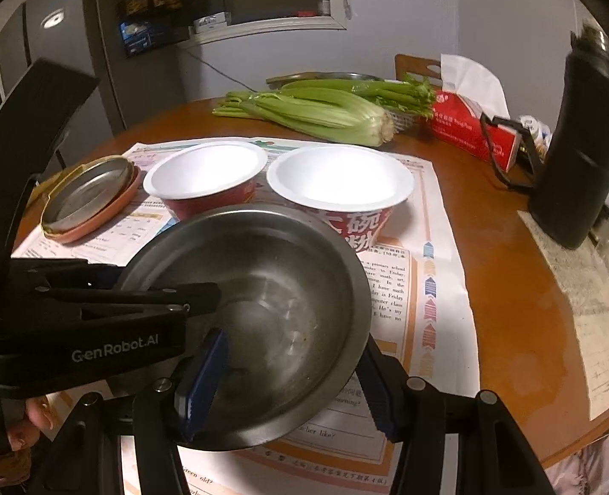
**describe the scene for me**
A black gripper is at a round wooden table, with a big metal bowl between its jaws. Printed sheets cover part of the table under some bowls and dishes, with green vegetables, a tissue box and a dark bottle around them. A grey wall and part of a window are in the background.

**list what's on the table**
A large metal bowl, two red and white paper bowls, a small stack of dishes, celery, a red tissue box, a black bottle and printed paper sheets.

**Work out whether the steel bowl at (268, 308) or the red tissue box at (468, 125) is the more distant one. Reply in plain English.**
The red tissue box sits farther back.

**Q: distance between point (433, 208) and the steel plate at (89, 189) (centimetres)? Reply in plain English.**
~43.3 cm

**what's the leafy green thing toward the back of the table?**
It looks like a bunch of celery.

